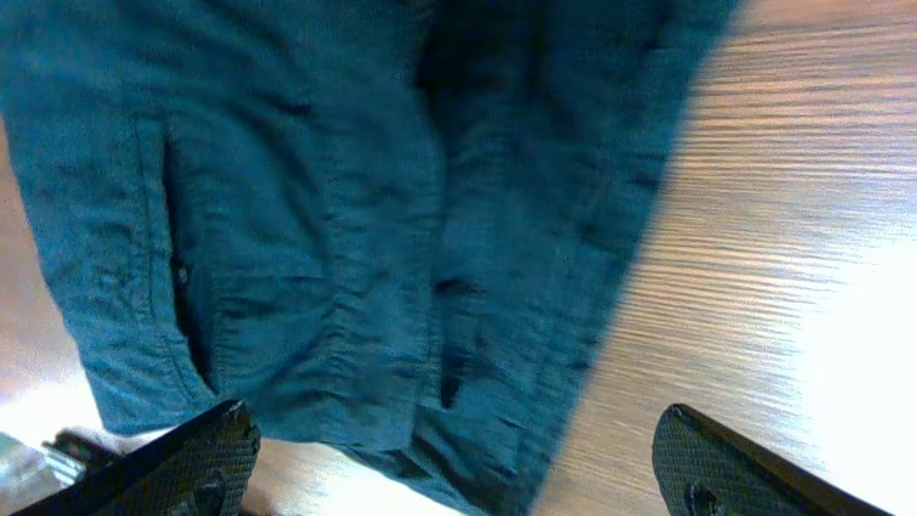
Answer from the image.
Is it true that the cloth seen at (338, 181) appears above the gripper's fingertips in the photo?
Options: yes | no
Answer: yes
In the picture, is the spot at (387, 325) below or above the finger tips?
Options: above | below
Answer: above
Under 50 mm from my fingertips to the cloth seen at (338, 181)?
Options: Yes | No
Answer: No
